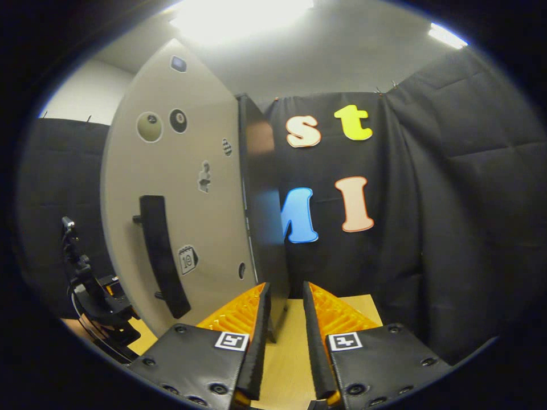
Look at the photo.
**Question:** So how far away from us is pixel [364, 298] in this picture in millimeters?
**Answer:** 674

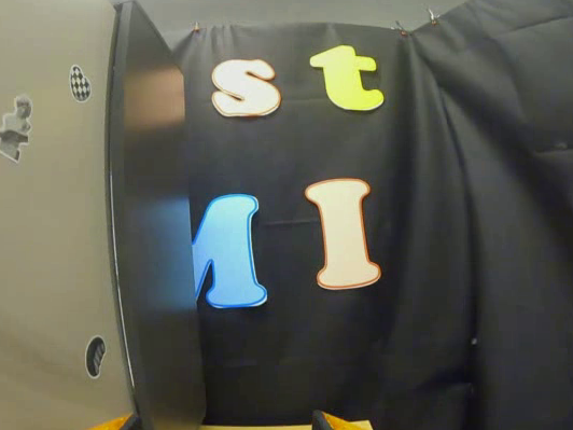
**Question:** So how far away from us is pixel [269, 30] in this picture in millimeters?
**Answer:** 976

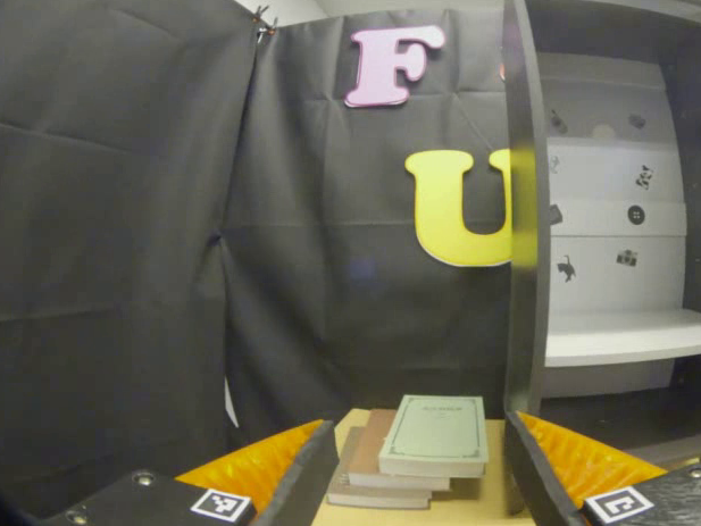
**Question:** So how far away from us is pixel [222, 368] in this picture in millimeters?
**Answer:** 925

